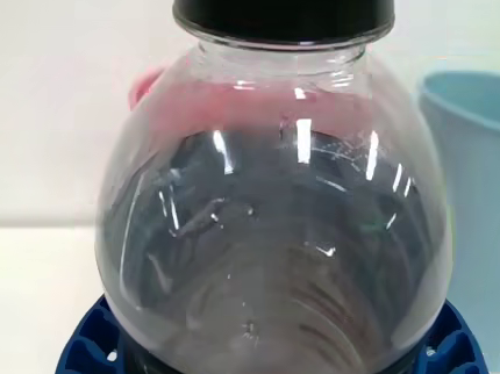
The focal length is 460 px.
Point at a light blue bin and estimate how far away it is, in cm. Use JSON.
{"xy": [499, 155], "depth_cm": 30.8}
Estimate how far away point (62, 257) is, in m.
0.458
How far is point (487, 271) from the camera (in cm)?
34.5
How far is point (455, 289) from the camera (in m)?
0.361
